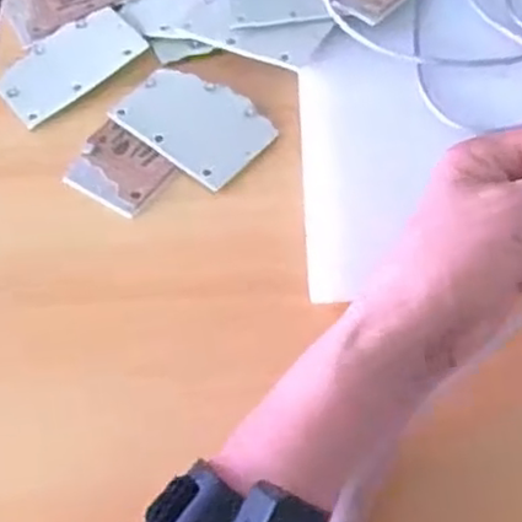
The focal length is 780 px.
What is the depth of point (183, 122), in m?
0.43
